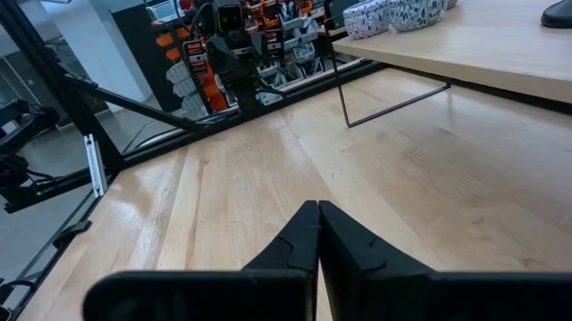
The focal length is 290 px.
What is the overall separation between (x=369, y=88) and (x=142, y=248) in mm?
545

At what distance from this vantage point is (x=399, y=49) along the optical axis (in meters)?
0.29

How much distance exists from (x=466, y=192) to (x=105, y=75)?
17.304ft

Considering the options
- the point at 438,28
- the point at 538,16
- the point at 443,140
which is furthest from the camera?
the point at 443,140

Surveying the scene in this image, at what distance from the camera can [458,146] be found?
37.1cm

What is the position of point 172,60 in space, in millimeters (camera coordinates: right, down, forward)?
(-1137, -1002, 2824)

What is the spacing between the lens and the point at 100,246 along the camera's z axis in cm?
43.9

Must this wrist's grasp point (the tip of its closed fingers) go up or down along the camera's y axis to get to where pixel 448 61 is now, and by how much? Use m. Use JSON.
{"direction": "up", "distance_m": 0.097}

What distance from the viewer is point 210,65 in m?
0.52

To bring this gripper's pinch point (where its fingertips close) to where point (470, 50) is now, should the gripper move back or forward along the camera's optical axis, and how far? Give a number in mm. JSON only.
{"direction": "forward", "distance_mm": 117}

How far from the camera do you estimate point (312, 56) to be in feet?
7.54

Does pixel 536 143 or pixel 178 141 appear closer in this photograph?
pixel 536 143

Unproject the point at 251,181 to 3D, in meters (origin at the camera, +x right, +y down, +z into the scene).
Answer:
(-0.058, 0.032, 0.463)

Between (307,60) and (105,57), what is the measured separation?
11.871ft

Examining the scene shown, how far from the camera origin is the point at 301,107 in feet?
2.25

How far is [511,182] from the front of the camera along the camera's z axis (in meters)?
0.29

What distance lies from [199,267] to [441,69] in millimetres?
314

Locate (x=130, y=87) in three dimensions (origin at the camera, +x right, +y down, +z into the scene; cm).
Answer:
(-248.9, -117.7, 455.1)

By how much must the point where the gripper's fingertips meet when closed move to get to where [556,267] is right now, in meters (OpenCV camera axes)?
(0.189, 0.060, 0.103)

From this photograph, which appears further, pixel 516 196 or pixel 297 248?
pixel 516 196

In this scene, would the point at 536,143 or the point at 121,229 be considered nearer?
the point at 536,143

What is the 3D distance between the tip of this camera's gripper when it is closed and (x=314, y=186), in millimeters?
289

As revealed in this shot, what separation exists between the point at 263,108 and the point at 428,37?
0.48 meters

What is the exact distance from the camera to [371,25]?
377mm

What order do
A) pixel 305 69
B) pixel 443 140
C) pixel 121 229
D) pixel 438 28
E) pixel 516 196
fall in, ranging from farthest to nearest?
pixel 305 69
pixel 121 229
pixel 443 140
pixel 438 28
pixel 516 196

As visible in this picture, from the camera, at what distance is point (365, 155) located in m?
0.42

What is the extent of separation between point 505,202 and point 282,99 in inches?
21.36
